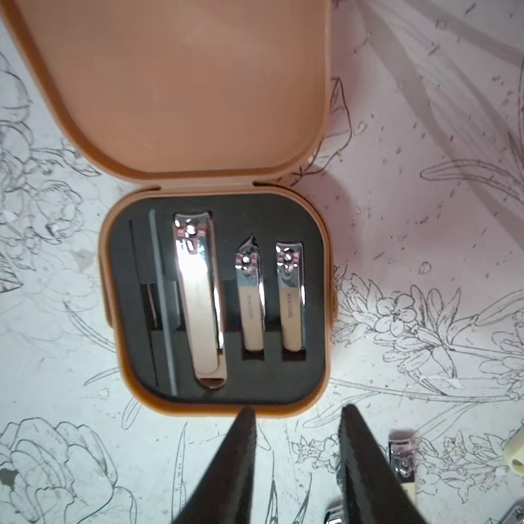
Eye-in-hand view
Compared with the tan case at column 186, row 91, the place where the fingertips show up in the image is lower.
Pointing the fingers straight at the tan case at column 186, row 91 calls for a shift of 1.8 inches to the left and 3.5 inches up.
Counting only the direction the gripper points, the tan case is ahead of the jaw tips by 2.6 inches.
